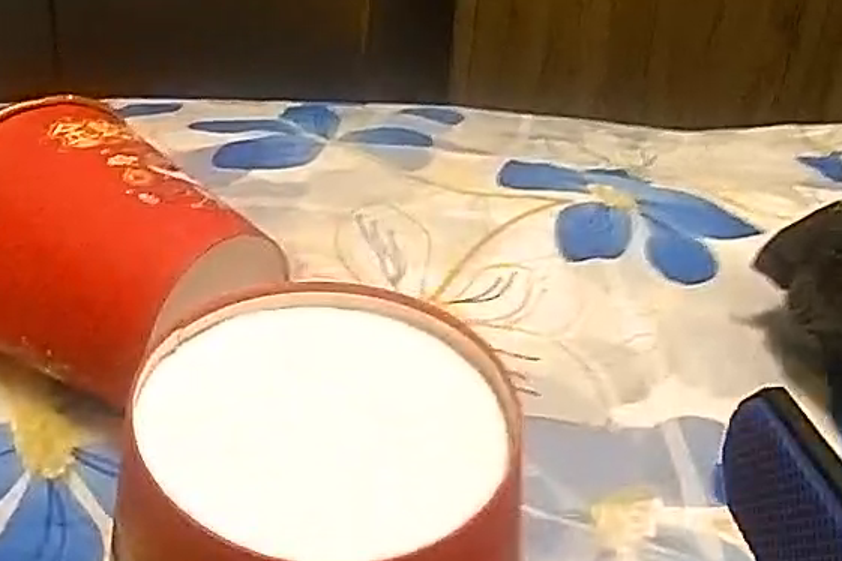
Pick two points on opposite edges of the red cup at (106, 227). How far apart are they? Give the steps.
Physical size: about 6.3 cm
Edges: (4, 353), (163, 157)
Apparent size = sqrt((163 - 4)^2 + (353 - 157)^2) = 252 px
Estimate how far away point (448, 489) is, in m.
0.105
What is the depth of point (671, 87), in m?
0.802
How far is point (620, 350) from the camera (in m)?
0.253
